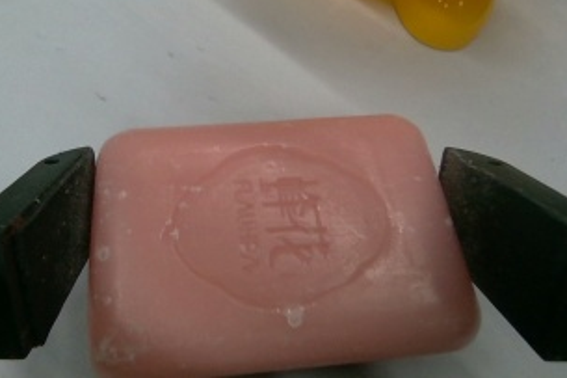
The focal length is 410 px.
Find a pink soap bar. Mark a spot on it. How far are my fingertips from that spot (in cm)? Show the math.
Where the fingertips would meet: at (263, 177), depth ≈ 11.2 cm
Pink soap bar: at (276, 239), depth ≈ 7.1 cm
Ahead = object depth − fingertip depth = 7.1 − 11.2 = -4.1 cm
Right of the fingertips ≈ -0.1 cm
Down from the fingertips ≈ 0.8 cm
Straight-line distance = √(ahead² + right² + down²) = √((-4.1)² + (-0.1)² + 0.8²) = 4.2 cm
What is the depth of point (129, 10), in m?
0.146
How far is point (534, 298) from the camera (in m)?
0.067
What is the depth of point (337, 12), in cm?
14.8
